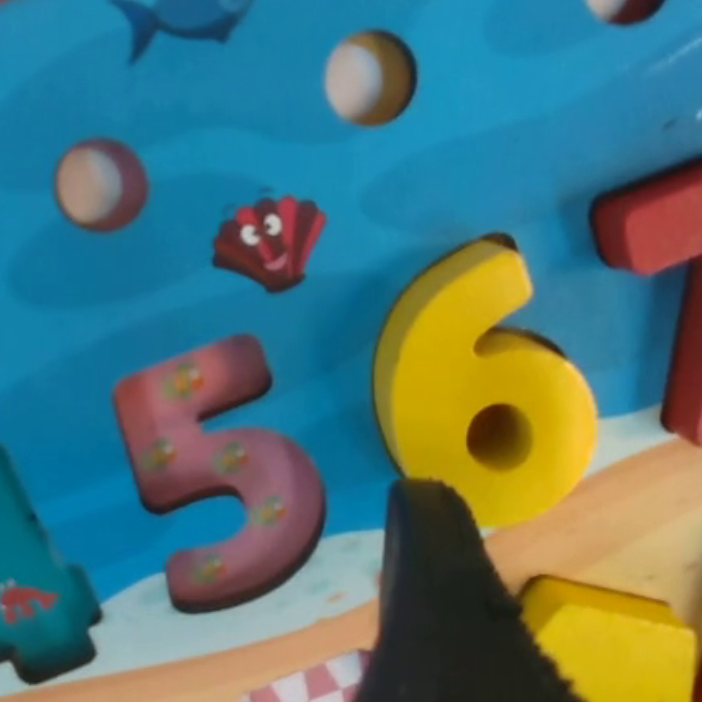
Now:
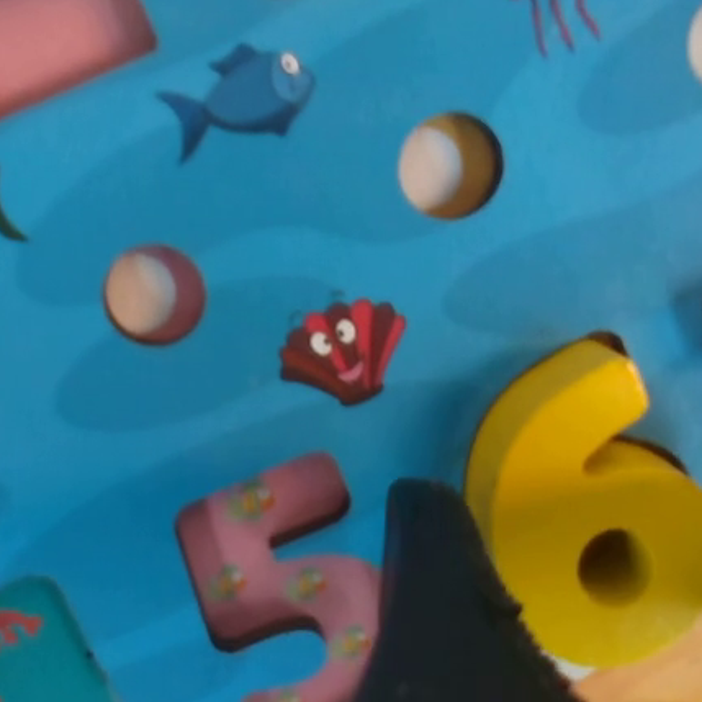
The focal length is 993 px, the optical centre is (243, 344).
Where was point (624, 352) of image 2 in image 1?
[515, 248]
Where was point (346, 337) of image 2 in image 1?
[272, 230]
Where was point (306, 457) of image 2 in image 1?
[235, 339]
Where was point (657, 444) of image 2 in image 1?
[540, 333]
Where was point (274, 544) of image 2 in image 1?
[202, 418]
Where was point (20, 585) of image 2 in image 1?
out of view
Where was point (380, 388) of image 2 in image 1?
[301, 277]
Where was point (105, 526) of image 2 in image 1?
[51, 395]
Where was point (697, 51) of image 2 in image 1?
out of view
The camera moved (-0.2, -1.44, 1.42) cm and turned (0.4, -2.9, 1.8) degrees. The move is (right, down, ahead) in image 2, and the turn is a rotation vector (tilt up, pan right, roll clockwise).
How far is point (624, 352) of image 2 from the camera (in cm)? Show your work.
Same point in image 1: (515, 248)
Lens distortion: small
Corrected for the turn = (515, 248) rotated by (-0.4, 2.9, -1.8) degrees = (567, 244)
Shift in y = 244 − 352 = -108 px
Pixels from centre = 244 − 344 = -100 px
Depth = (focal length × move down − pixels from centre × move ahead) ÷ shift = (993 × (-1.44) − (-100) × 1.42) ÷ (-108) = (-1429.92 − (-142)) ÷ (-108) = -1287.92 ÷ (-108) = 11.9 cm
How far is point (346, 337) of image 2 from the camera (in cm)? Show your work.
Same point in image 1: (272, 230)
Lens distortion: small
Corrected for the turn = (272, 230) rotated by (-0.4, 2.9, -1.8) degrees = (319, 235)
Shift in y = 235 − 337 = -102 px
Pixels from centre = 235 − 344 = -109 px
Depth = (focal length × move down − pixels from centre × move ahead) ÷ shift = (993 × (-1.44) − (-109) × 1.42) ÷ (-102) = (-1429.92 − (-154.78)) ÷ (-102) = -1275.14 ÷ (-102) = 12.5 cm
